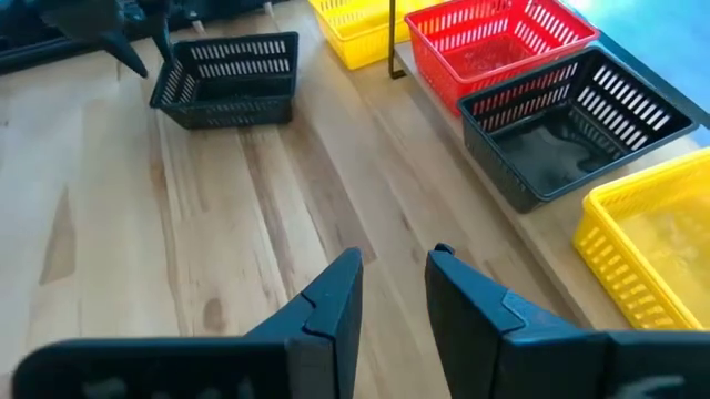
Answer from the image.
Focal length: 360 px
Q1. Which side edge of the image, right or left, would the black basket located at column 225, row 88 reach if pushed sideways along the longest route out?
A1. right

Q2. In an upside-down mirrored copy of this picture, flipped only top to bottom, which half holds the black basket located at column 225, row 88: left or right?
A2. left

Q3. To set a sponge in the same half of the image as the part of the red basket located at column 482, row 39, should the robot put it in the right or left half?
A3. right

